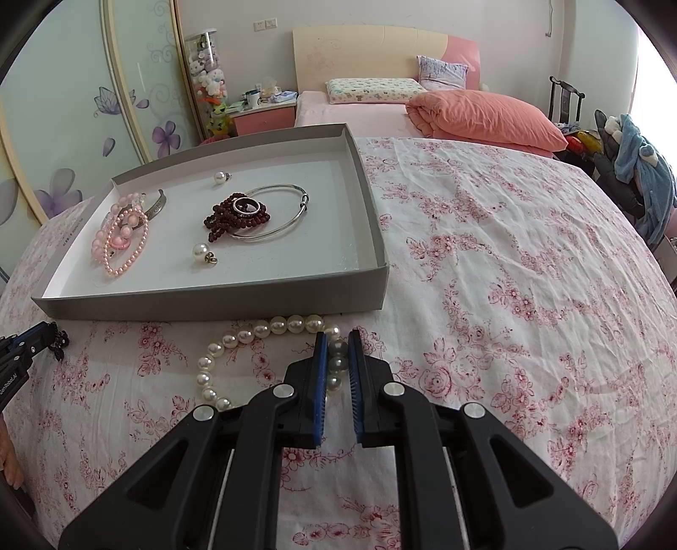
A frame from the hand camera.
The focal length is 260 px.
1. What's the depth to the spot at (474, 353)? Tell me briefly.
4.8 inches or so.
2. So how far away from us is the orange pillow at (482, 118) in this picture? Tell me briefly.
It's 31.0 inches away.
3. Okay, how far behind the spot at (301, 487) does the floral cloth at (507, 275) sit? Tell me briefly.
by 2.6 inches
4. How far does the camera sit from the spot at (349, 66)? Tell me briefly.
Maybe 59.2 inches.
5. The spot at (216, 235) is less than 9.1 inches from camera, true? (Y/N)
Y.
